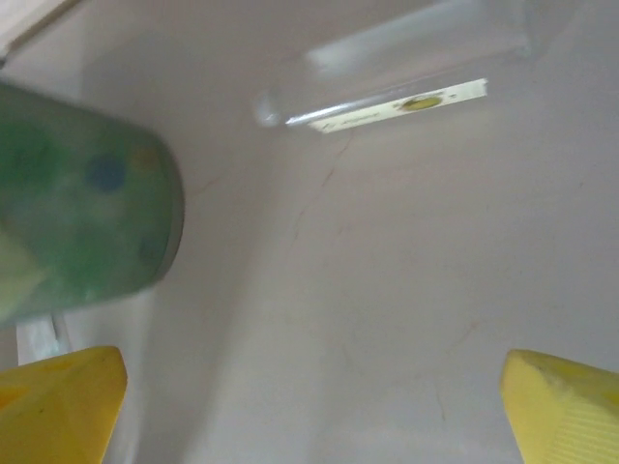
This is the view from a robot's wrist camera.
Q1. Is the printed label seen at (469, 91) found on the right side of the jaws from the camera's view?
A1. Yes

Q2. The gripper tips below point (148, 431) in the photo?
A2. No.

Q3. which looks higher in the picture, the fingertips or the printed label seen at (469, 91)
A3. The printed label seen at (469, 91) is higher in the picture.

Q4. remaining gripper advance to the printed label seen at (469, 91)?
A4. Roughly 7.7 inches ahead of the tips.

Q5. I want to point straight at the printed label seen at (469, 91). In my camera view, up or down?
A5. Head up to aim at the printed label seen at (469, 91).

